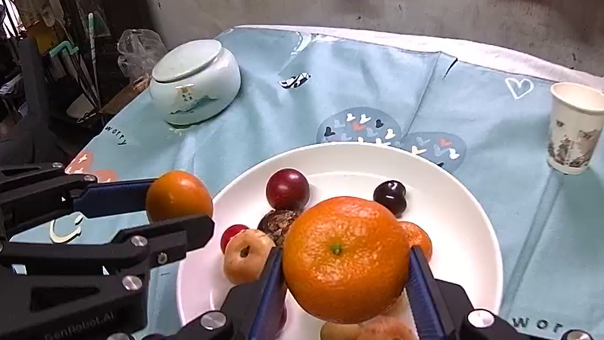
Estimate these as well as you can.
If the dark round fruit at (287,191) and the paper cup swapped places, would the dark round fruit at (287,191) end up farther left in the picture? no
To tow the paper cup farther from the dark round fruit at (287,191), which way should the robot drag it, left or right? right
